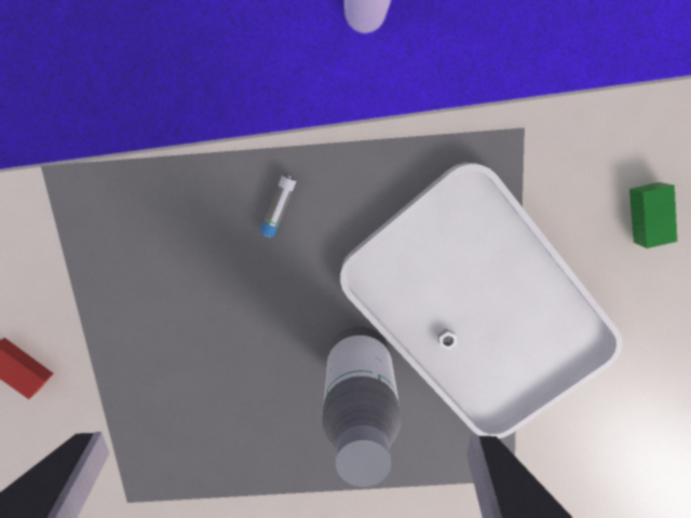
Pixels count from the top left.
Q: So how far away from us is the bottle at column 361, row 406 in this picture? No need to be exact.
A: approx. 11 in
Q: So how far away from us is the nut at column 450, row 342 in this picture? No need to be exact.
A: approx. 14 in
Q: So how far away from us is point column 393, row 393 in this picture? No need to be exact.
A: approx. 12 in
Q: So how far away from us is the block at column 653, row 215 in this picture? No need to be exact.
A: approx. 13 in
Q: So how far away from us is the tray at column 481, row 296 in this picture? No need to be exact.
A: approx. 14 in
